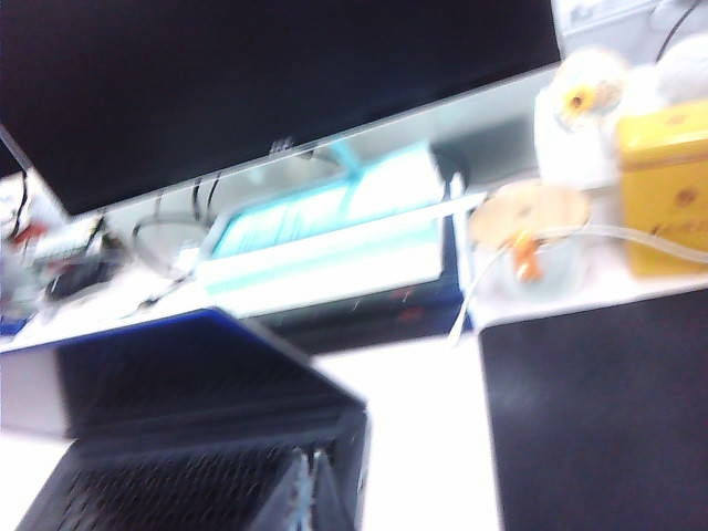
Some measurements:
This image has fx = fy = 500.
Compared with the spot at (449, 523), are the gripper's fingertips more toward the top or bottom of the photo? top
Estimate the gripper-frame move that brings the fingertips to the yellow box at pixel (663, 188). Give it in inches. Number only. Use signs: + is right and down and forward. [9.4, 2.9, 12.1]
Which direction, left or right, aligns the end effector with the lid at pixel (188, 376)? left
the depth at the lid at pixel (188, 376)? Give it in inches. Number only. 12.9
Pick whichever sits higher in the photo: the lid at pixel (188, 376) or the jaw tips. the lid at pixel (188, 376)
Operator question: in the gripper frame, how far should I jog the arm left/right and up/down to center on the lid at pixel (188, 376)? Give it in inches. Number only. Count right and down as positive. [-4.2, 6.0]
